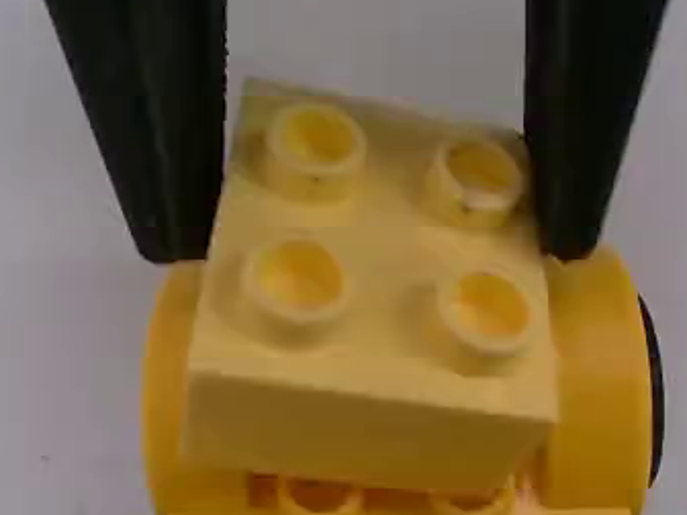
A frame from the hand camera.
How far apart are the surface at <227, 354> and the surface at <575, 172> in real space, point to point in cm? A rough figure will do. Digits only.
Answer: 3
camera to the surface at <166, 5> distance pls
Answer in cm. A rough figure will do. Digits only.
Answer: 7
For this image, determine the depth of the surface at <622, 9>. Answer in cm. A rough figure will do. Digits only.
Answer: 6
